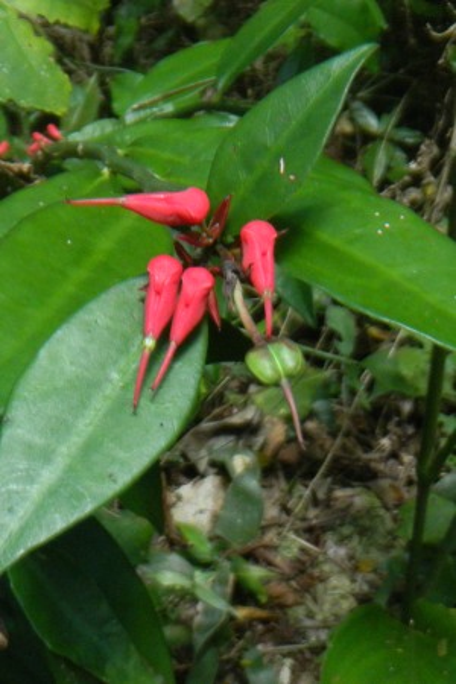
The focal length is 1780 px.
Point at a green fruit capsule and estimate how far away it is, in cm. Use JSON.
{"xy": [275, 362], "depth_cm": 26.3}
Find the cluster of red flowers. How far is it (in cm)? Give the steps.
Position in the image: (190, 278)
Opposite edges: (136, 408), (204, 192)
Size in the image = sqrt((204 - 136)**2 + (408 - 192)**2) = 226 px
Real size ~ 3.5 cm
Depth = focal length * real size / size in the image = 1780 * 3.5 / 226 = 27.6 cm
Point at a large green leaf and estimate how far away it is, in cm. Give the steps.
Position in the image: (281, 140)
Opposite edges: (230, 228), (364, 46)
Size in the image = sqrt((364 - 230)**2 + (228 - 46)**2) = 226 px
Real size ~ 3.7 cm
Depth = focal length * real size / size in the image = 1780 * 3.7 / 226 = 29.1 cm
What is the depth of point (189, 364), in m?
0.28
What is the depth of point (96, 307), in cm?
28.1
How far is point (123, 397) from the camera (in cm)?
27.3
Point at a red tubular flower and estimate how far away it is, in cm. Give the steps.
Position in the image: (157, 309)
Opposite edges: (134, 409), (169, 257)
Size in the image = sqrt((169 - 134)**2 + (409 - 257)**2) = 156 px
Real size ~ 2.4 cm
Depth = focal length * real size / size in the image = 1780 * 2.4 / 156 = 27.4 cm
